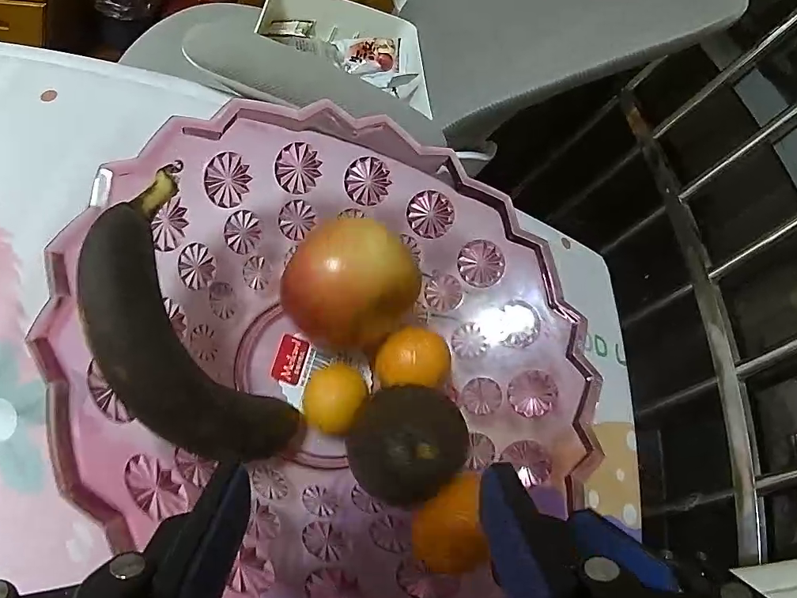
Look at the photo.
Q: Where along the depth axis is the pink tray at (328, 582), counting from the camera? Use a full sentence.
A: In this image, the depth of the pink tray at (328, 582) is roughly 7.1 inches.
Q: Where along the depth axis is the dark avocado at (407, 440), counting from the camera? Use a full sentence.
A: In this image, the depth of the dark avocado at (407, 440) is roughly 7.2 inches.
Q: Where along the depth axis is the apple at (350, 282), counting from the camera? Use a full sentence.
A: In this image, the depth of the apple at (350, 282) is roughly 8.8 inches.
